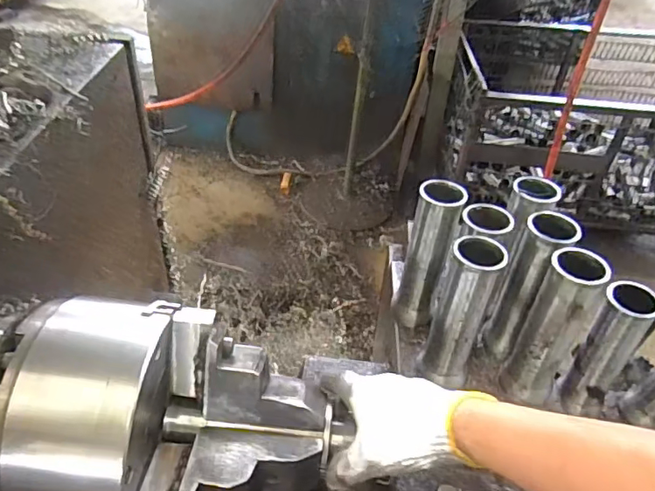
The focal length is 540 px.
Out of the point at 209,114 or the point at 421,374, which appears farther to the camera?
the point at 209,114

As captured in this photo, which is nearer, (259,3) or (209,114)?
(259,3)

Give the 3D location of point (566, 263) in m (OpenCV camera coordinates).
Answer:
(0.224, 0.017, 0.523)

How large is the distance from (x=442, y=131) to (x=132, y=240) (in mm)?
1656

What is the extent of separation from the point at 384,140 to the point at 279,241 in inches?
24.34

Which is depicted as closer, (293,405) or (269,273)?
(293,405)

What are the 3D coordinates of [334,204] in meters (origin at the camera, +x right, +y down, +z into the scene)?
(0.028, -0.173, 2.317)

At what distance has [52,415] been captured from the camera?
1.316 ft

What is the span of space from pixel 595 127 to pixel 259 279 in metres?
1.39

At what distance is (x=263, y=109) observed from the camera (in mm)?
2336

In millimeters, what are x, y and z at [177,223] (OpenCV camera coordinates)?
(-589, -88, 2108)

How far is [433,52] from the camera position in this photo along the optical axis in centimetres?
203.9

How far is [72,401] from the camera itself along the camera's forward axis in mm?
404

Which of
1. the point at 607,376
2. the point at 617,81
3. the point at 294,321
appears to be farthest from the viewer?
the point at 617,81

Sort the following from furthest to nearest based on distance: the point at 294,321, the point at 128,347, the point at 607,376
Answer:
the point at 294,321 > the point at 607,376 > the point at 128,347

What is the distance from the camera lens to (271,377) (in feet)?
1.67

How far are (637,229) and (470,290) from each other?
1.95 m

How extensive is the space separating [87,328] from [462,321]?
35.6 centimetres

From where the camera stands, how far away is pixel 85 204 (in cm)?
68.0

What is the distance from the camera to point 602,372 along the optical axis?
0.62m

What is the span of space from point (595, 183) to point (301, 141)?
1190 millimetres

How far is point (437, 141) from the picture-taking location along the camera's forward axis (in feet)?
7.39

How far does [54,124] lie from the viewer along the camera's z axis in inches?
22.85
